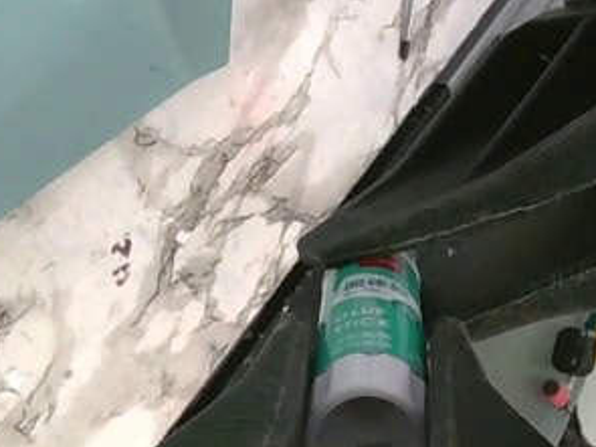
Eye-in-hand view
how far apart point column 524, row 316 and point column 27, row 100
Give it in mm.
204 mm
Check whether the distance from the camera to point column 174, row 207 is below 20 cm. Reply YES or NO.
NO
